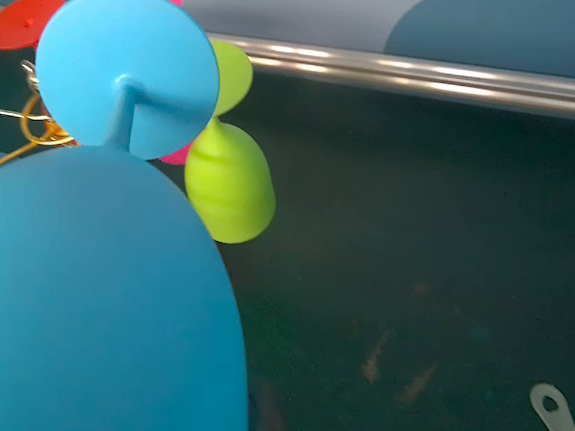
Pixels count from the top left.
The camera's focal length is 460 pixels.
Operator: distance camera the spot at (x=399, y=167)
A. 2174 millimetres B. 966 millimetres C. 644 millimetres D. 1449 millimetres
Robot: C.
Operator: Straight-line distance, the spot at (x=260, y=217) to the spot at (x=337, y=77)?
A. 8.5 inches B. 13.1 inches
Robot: B.
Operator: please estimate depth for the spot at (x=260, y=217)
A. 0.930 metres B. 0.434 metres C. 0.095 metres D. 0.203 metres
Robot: B.
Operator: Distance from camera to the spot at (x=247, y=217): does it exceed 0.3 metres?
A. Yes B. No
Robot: A.
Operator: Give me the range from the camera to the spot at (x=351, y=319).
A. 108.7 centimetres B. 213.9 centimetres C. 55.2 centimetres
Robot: C.
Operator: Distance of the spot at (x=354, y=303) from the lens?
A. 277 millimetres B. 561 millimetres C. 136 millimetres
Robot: B.
